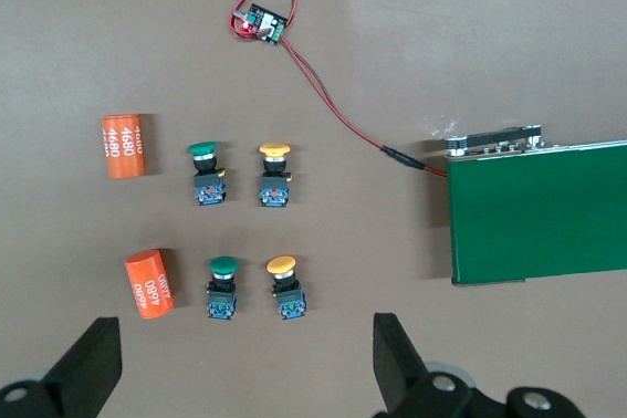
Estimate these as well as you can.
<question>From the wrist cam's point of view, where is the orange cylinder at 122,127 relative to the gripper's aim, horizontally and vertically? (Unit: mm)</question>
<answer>Left by 182 millimetres and up by 73 millimetres.</answer>
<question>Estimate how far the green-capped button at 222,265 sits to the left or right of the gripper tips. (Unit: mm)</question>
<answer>Left by 62 millimetres.</answer>
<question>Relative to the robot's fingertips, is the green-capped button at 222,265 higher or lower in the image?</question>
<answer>Higher.</answer>
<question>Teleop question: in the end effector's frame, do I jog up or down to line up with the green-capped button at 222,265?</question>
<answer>Down.</answer>
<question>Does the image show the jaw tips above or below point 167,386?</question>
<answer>Above.</answer>
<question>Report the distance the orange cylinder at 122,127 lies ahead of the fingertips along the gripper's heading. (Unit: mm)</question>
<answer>Approx. 374 millimetres.</answer>
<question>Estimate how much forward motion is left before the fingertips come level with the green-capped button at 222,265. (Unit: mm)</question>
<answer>Approx. 397 millimetres.</answer>
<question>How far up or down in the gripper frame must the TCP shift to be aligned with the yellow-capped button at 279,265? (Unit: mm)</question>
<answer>Down by 108 millimetres.</answer>
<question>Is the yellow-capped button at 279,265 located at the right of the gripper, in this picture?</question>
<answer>Yes.</answer>
